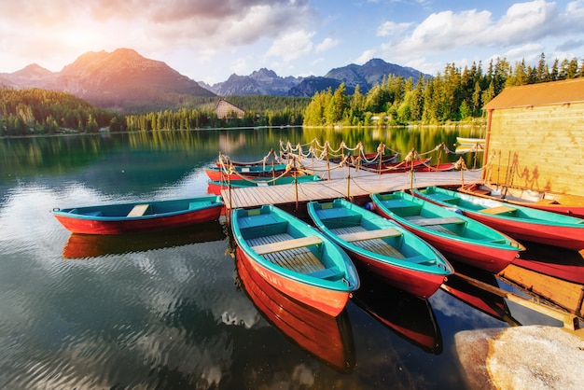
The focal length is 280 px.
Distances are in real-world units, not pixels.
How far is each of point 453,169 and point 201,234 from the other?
22.1 meters

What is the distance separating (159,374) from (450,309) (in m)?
8.08

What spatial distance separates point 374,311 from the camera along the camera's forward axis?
28.0 ft

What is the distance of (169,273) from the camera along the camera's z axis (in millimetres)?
11117

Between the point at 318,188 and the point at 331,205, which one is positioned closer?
the point at 331,205

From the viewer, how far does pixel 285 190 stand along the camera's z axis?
17.9m

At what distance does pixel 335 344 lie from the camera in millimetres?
7297

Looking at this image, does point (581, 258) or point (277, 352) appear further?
point (581, 258)

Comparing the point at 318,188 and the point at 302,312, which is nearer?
the point at 302,312

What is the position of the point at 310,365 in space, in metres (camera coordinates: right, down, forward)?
(0.43, 4.02, 6.68)

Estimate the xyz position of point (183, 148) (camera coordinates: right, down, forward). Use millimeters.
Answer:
(-22058, -9372, 57438)

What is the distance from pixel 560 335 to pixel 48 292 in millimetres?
15307

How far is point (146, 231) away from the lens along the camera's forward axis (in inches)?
568

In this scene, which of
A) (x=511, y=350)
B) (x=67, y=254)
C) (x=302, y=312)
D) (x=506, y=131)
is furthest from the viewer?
(x=506, y=131)

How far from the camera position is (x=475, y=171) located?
65.9 ft

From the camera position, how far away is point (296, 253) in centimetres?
994

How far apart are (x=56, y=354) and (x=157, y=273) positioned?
4088 millimetres

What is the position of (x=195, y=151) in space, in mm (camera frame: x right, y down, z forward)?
(-18018, -8095, 52812)

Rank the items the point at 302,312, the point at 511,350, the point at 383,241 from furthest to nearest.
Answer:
the point at 383,241
the point at 302,312
the point at 511,350

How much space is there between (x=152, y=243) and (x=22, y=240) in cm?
724

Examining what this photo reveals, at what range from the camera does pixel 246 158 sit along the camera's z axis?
42.8m

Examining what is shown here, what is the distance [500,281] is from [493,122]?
10613 mm

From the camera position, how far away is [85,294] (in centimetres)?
985
